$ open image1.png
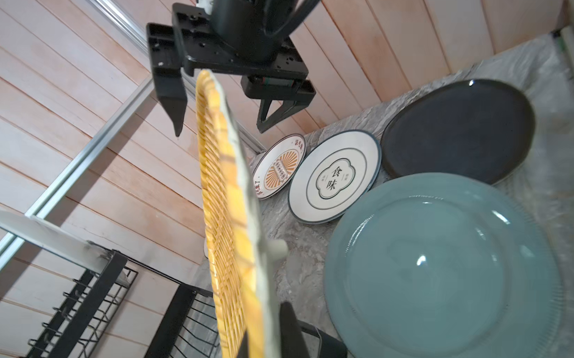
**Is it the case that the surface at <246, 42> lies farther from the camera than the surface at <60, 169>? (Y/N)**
N

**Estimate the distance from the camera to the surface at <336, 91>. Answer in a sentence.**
I'd estimate 60.4 centimetres.

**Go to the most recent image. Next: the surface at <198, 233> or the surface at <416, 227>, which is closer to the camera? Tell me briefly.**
Should be the surface at <416, 227>.

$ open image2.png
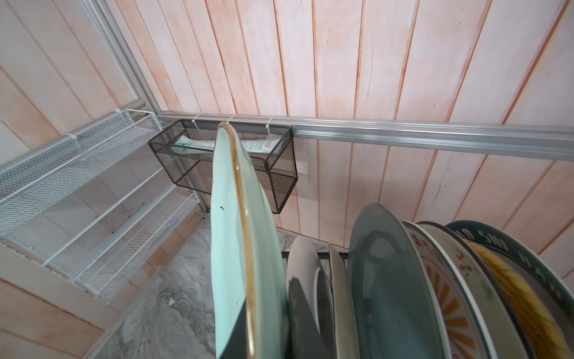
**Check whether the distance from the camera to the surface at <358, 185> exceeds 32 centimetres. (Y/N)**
Y

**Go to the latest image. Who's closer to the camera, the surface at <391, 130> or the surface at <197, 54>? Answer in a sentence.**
The surface at <391, 130> is nearer.

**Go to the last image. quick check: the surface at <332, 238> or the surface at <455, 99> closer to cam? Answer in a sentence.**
The surface at <455, 99> is closer.

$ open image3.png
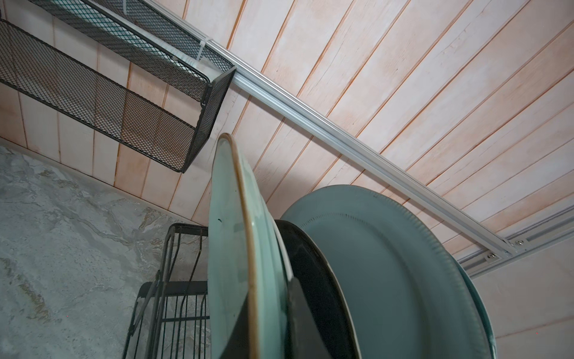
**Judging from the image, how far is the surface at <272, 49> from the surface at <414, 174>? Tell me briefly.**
Approximately 38.3 centimetres.

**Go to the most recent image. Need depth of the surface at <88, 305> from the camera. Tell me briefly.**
Somewhere near 32.9 centimetres.

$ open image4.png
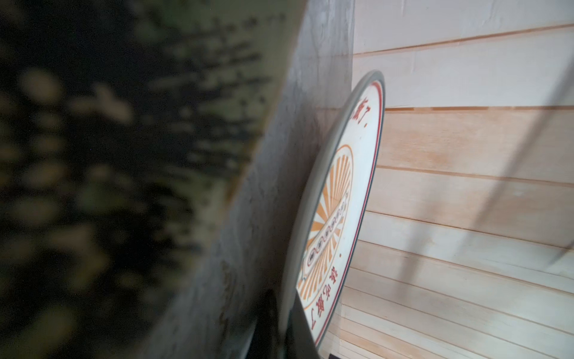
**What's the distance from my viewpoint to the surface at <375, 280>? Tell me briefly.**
37.2 centimetres, roughly.

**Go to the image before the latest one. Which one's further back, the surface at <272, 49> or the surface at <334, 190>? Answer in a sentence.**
I think the surface at <272, 49>.

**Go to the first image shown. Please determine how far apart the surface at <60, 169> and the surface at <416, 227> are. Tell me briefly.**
About 72.0 centimetres apart.

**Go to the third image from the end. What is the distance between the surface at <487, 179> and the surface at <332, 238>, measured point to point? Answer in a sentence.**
They're about 37.6 centimetres apart.

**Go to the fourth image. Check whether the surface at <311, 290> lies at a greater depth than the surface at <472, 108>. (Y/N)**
N

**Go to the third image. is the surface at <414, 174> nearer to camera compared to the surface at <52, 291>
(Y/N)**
N

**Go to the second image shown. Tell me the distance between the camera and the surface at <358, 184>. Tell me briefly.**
Somewhere near 47.3 centimetres.

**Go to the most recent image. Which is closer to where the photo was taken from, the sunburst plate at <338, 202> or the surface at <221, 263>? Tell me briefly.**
the surface at <221, 263>

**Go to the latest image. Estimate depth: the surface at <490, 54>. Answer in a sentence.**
That's 15.8 centimetres.

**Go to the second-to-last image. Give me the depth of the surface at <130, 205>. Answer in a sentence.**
The depth is 47.2 centimetres.

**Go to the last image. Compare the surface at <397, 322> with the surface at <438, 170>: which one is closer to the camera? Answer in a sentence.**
That's the surface at <438, 170>.

